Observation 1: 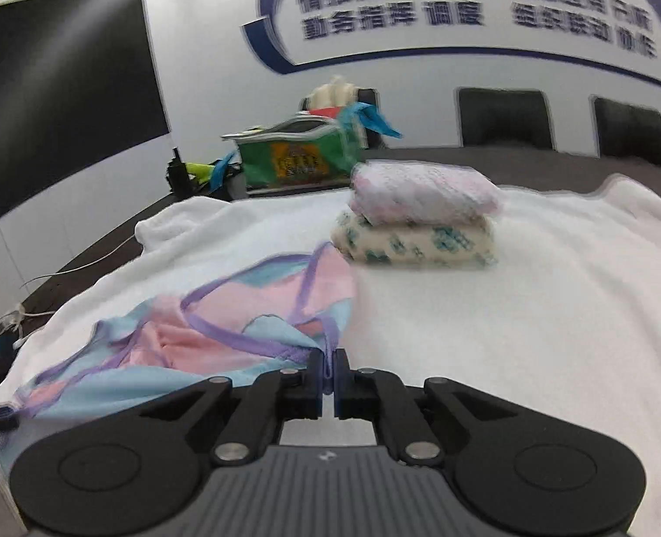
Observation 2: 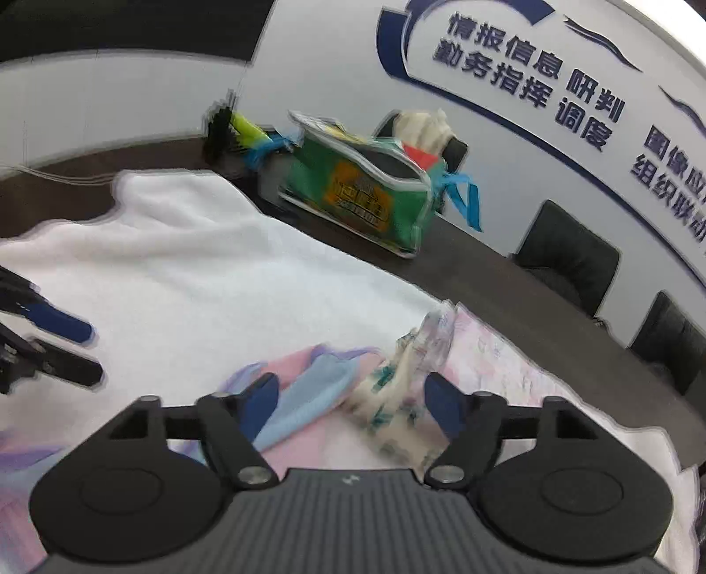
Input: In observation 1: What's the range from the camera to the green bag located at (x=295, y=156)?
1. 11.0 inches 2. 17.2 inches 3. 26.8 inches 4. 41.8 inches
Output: 3.
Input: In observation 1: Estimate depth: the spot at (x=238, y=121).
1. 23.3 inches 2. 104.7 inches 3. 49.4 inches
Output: 2.
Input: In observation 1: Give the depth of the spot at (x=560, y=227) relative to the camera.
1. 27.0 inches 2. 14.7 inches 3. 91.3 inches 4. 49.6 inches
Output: 2.
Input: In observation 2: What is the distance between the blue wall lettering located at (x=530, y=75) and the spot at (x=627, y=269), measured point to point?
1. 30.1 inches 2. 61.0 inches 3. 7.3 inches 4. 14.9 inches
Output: 2.
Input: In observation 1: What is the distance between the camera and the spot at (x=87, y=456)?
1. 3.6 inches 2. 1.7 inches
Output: 2.
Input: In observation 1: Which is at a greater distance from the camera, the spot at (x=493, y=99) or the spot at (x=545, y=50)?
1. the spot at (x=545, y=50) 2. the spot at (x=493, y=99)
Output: 1.
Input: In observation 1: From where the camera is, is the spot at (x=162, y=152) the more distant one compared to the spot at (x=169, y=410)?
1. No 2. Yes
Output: 2.
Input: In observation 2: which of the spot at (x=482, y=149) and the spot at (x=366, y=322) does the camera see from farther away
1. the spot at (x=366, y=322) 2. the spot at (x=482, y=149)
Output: 2.
